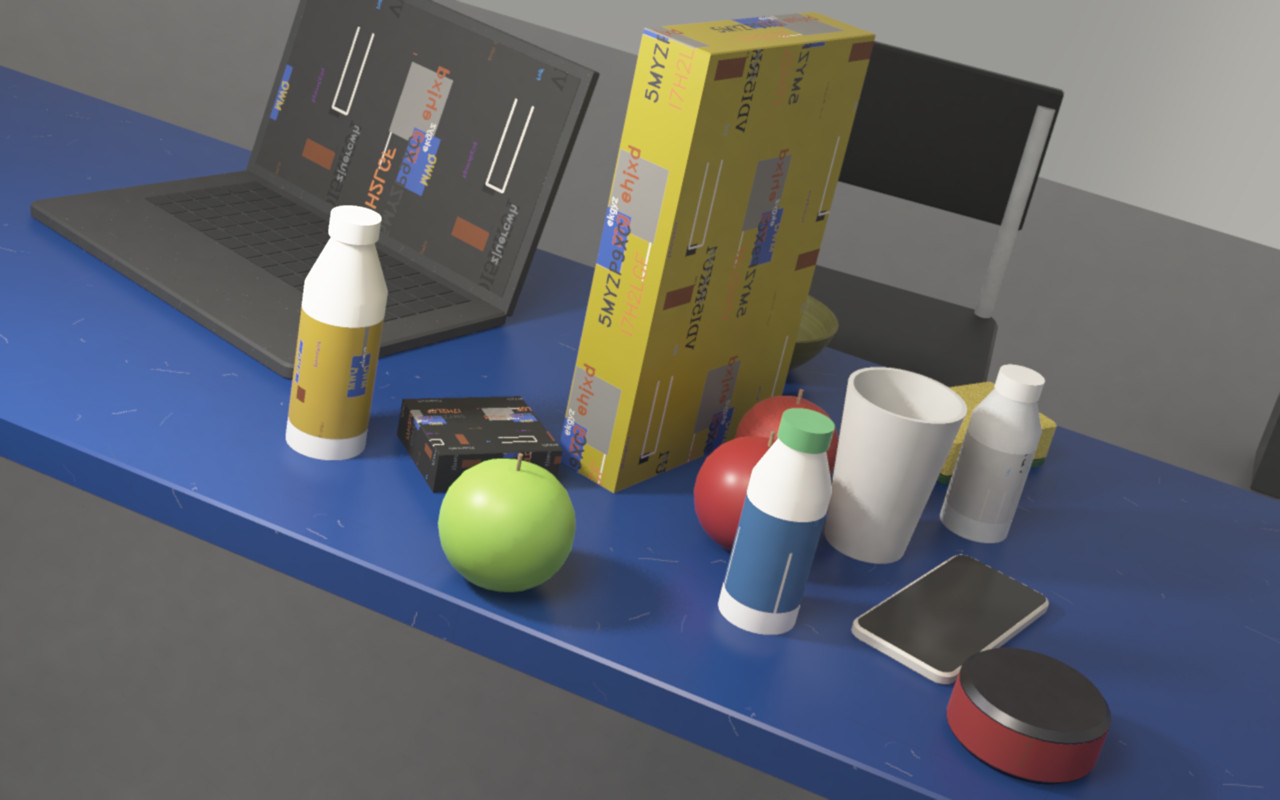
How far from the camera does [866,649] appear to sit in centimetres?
101.1

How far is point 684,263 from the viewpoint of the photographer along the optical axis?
1.069 m

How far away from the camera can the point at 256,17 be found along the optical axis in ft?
17.402

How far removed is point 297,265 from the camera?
4.328 feet

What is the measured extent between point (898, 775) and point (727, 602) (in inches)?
6.10

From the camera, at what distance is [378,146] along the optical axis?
1398 mm

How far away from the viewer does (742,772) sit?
2.375 m

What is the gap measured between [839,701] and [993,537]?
253 millimetres

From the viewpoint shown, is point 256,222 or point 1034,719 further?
point 256,222

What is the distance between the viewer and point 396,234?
138.6 centimetres

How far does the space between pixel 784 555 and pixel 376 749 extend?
1.402m

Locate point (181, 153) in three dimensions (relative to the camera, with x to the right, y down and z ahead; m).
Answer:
(-0.407, -0.219, 1.524)

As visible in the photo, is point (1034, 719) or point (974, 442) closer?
point (1034, 719)

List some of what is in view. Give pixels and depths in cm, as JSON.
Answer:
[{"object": "can", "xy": [1028, 715], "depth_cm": 91.8}, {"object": "phone", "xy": [949, 617], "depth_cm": 104.7}]

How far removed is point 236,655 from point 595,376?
1.432 m

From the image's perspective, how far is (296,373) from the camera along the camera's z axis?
1073 mm

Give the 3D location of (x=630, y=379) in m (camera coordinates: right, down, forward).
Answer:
(-0.006, -0.013, 1.089)

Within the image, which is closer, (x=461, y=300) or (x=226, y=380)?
(x=226, y=380)
